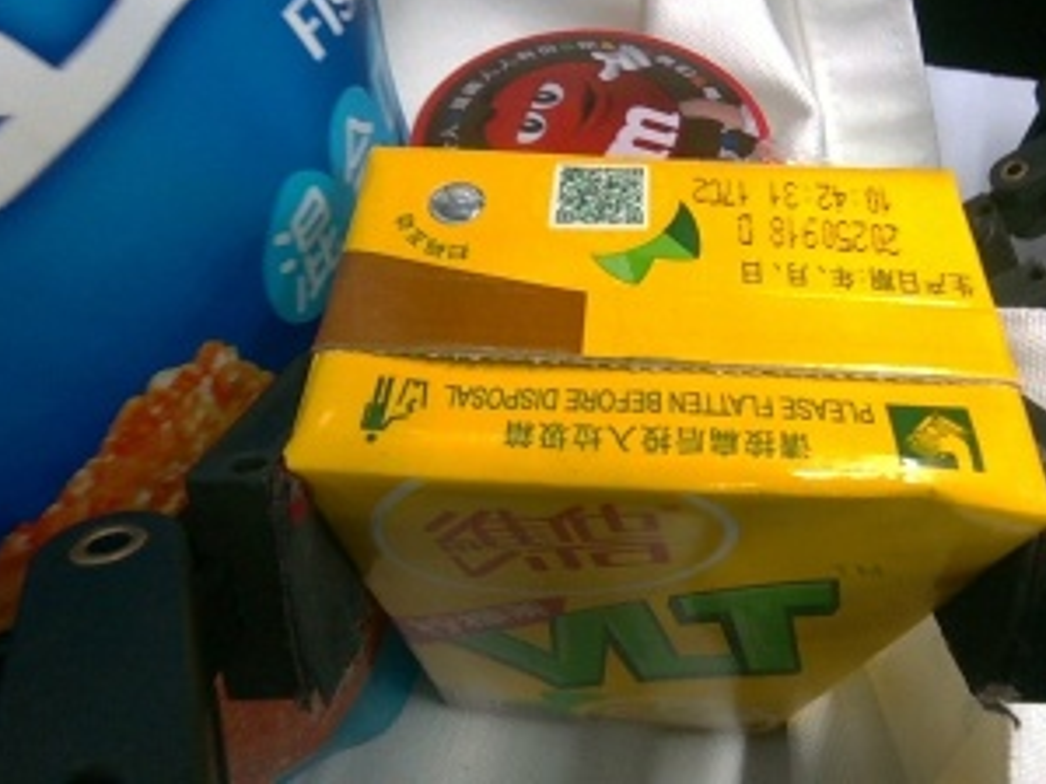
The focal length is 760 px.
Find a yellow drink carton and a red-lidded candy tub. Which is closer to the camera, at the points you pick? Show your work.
Yellow drink carton: pixel (655, 523), depth ≈ 6.3 cm
Red-lidded candy tub: pixel (596, 103), depth ≈ 13.6 cm
Compare the depths: 6.3 < 13.6
Closer: yellow drink carton
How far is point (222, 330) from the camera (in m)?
0.073
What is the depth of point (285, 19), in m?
0.080
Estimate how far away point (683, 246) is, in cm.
6.9
